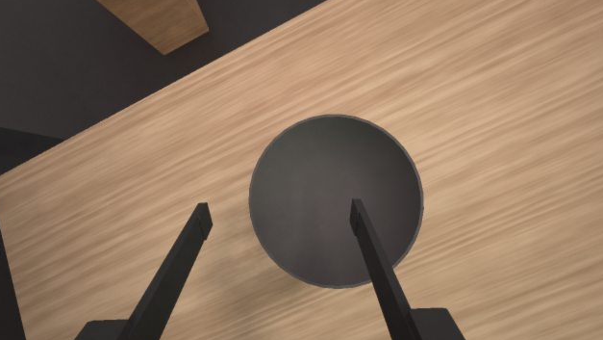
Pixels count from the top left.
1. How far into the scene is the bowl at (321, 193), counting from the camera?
292mm
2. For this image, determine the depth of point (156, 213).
324mm
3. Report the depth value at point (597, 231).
254mm
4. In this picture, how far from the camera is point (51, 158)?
356mm
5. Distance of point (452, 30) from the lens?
295mm
